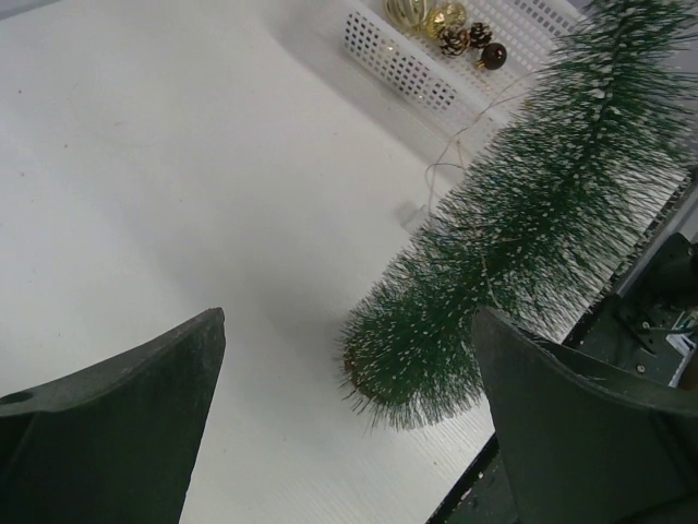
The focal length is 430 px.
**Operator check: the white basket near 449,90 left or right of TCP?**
Right

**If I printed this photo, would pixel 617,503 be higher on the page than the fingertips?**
No

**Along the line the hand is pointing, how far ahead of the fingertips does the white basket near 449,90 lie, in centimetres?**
39 centimetres

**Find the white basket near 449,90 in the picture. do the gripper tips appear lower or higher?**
Lower

